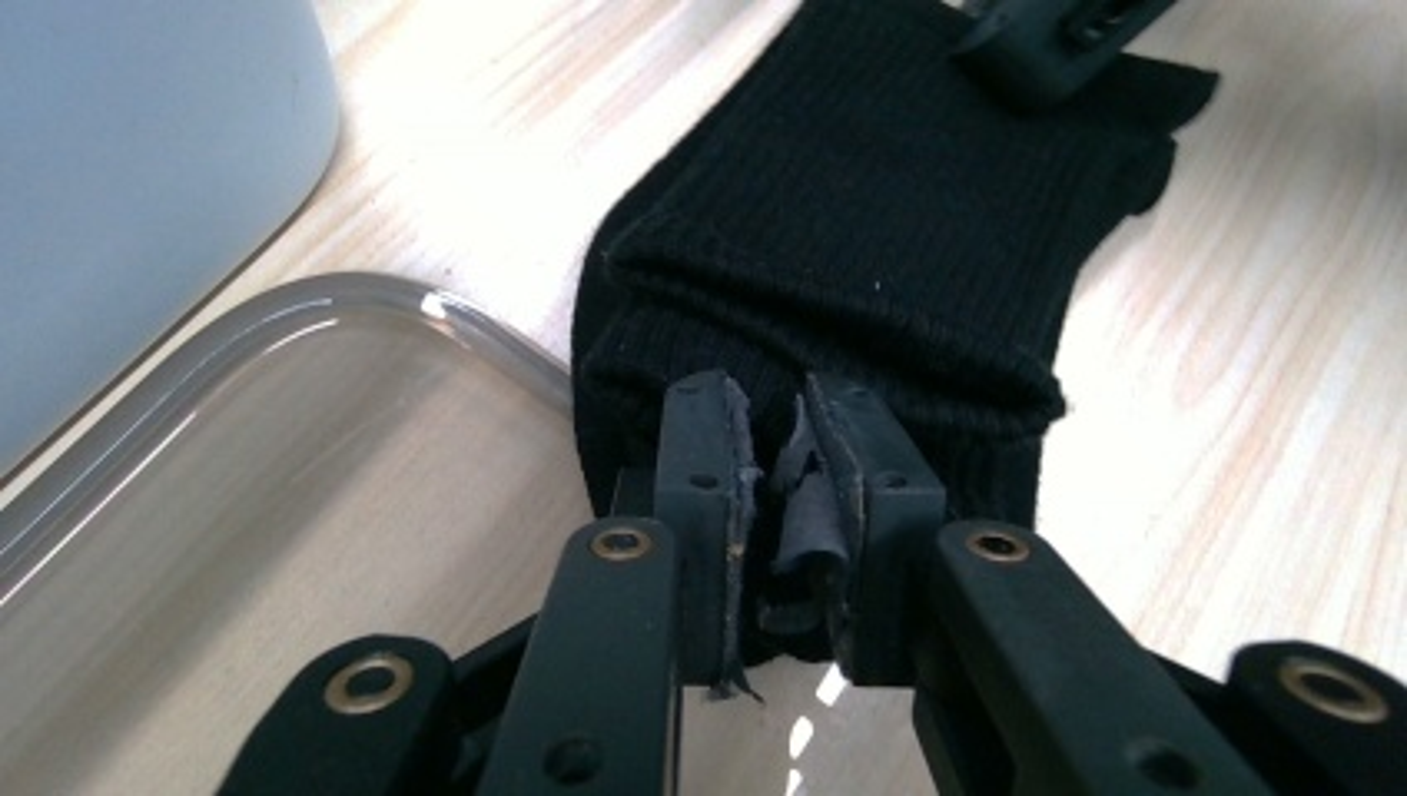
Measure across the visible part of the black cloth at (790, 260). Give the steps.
Real size: about 9.6 cm
Endpoints: (608, 212), (1057, 332)
Size in pixels = sqrt((1057 - 608)^2 + (332 - 212)^2) = 465 px
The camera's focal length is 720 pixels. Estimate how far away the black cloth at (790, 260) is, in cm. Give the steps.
Distance from the camera = focal length * real size / size in pixels = 720 * 9.6 / 465 = 14.9 cm
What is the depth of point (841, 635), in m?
0.080
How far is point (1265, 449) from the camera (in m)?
0.155
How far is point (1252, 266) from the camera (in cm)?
17.1
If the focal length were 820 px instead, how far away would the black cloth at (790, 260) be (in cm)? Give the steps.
Distance from the camera = focal length * real size / size in pixels = 820 * 9.6 / 465 = 16.9 cm
